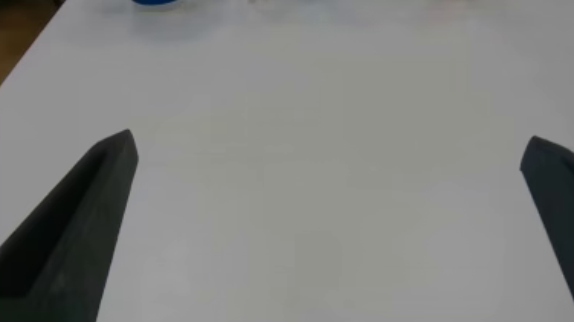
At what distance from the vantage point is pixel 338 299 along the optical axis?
0.829ft

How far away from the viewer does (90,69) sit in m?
0.418

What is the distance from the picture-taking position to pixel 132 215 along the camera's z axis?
29.7cm

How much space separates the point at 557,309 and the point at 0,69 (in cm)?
198.3

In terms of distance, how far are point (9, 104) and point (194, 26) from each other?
177 millimetres

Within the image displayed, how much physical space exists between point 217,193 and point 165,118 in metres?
0.090

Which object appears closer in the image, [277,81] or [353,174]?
[353,174]

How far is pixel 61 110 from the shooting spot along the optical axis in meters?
0.376

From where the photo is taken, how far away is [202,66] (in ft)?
1.376

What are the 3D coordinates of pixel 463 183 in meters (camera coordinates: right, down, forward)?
(0.112, 0.015, 0.312)

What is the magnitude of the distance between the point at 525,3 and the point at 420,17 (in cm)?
11.3

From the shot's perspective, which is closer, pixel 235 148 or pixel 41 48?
pixel 235 148

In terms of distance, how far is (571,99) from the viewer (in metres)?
0.374

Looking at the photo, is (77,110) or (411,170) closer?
(411,170)

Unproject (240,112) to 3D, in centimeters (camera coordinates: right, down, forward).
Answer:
(-3.5, -3.7, 37.1)

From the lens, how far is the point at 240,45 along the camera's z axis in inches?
17.51

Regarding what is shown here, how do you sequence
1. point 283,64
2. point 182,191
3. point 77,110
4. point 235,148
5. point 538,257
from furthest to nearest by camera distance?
point 283,64 > point 77,110 > point 235,148 > point 182,191 > point 538,257

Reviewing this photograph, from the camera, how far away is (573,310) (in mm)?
245

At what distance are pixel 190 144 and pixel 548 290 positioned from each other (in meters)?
0.237

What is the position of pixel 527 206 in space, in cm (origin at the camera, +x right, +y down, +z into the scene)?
(14.5, 2.8, 29.5)

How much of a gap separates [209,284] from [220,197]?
63 mm

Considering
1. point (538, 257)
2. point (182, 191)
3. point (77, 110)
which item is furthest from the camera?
point (77, 110)

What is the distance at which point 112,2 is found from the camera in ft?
1.681
